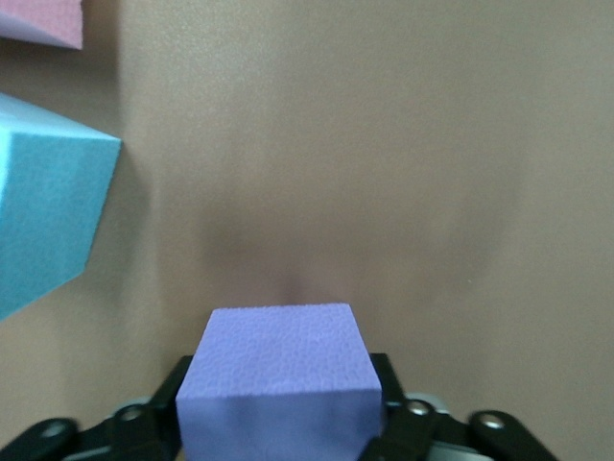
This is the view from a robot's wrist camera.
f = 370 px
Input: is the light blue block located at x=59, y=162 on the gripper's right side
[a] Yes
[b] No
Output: [b] No
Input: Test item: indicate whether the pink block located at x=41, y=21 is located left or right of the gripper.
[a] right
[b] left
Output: [b] left
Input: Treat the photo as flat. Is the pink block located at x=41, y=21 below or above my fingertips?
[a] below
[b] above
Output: [b] above
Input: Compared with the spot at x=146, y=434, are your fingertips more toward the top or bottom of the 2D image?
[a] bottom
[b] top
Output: [b] top
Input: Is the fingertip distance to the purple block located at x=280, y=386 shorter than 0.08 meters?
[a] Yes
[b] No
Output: [a] Yes
